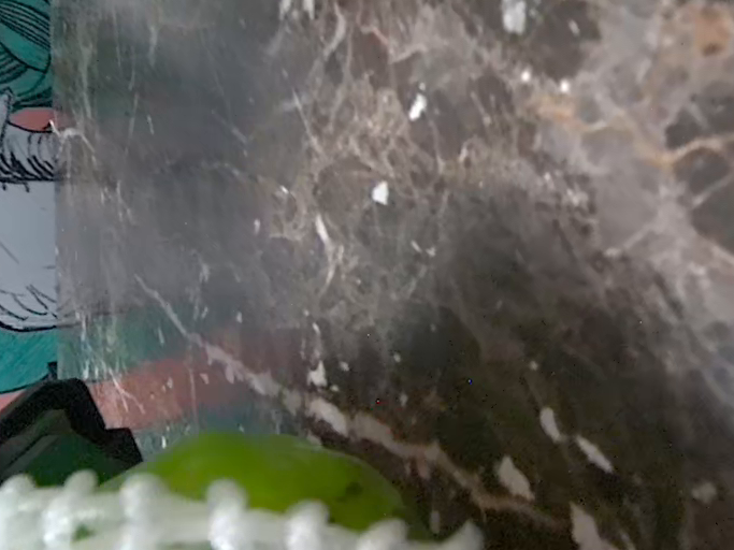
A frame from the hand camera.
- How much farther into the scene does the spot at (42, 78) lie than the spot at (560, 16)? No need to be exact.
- 50 cm.
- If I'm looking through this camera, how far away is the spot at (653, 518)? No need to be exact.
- 9 cm.
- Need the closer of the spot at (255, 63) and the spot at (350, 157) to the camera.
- The spot at (350, 157).
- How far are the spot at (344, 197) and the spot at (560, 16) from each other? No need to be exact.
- 7 cm.
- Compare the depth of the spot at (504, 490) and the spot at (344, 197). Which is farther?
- The spot at (344, 197).
